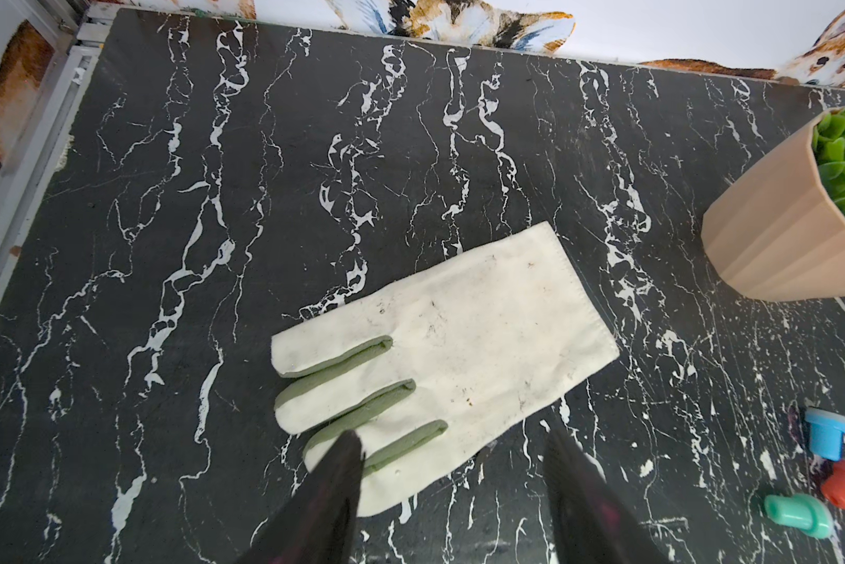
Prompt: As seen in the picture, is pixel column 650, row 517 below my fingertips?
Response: Yes

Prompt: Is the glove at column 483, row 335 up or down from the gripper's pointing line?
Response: Down

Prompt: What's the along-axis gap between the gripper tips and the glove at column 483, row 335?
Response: 163 mm

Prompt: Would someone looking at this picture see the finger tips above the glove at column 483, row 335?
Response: No

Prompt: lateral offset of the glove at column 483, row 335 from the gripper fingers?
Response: Right: 21 mm

